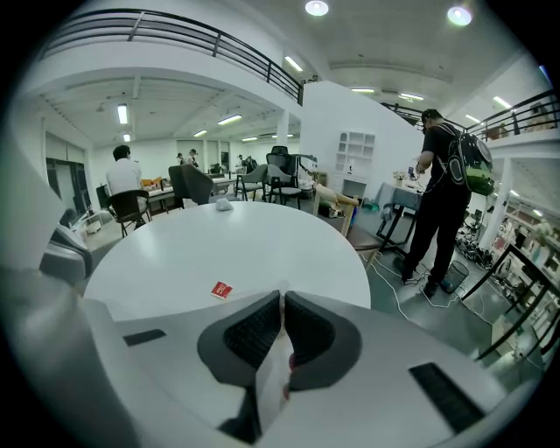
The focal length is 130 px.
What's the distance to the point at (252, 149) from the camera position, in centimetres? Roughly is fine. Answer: The depth is 550 cm.
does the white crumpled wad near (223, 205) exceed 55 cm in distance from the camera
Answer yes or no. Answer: No.
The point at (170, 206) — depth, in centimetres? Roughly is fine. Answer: That's 193 cm.
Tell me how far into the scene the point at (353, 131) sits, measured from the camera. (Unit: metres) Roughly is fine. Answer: About 2.96 m from the camera.
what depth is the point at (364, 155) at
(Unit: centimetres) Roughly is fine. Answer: It's roughly 304 cm from the lens.
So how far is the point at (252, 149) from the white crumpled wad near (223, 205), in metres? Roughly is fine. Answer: I get 6.30 m.
